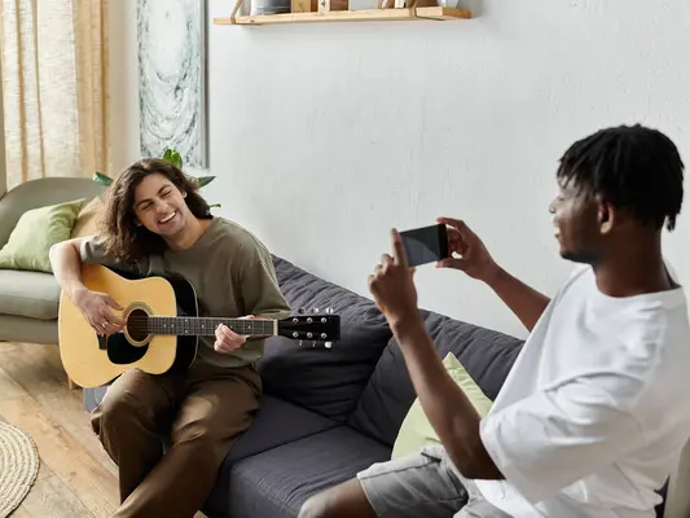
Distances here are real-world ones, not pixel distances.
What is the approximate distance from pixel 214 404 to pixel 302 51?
1398 millimetres

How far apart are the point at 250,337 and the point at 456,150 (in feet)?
2.67

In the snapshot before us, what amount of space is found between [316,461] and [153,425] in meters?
0.48

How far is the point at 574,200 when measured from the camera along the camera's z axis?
115 cm

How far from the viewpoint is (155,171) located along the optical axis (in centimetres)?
236

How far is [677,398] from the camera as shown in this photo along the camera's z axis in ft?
3.61

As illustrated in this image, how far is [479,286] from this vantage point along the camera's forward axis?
2.37m

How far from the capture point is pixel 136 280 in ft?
7.73

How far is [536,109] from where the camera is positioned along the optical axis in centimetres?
215

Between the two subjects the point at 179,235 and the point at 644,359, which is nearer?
the point at 644,359

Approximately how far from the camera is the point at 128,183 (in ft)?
7.60

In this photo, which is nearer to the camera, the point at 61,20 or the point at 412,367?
the point at 412,367

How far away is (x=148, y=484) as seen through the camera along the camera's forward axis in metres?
2.03

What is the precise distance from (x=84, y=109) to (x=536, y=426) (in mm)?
3673

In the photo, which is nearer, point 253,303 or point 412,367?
point 412,367

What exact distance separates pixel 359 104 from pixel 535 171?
30.3 inches

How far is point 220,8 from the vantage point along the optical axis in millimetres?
3362

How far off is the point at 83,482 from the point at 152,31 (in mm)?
2206

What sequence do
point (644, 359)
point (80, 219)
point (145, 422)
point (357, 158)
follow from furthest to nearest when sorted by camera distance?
point (80, 219) > point (357, 158) > point (145, 422) > point (644, 359)

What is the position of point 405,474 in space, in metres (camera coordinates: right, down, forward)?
(0.12, 0.43, 1.61)

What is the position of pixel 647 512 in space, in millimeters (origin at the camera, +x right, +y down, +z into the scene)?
(476, 398, 1258)

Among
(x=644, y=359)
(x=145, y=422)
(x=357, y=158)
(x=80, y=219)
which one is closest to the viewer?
(x=644, y=359)

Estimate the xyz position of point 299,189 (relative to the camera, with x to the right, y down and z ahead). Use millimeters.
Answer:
(-170, -261, 3034)
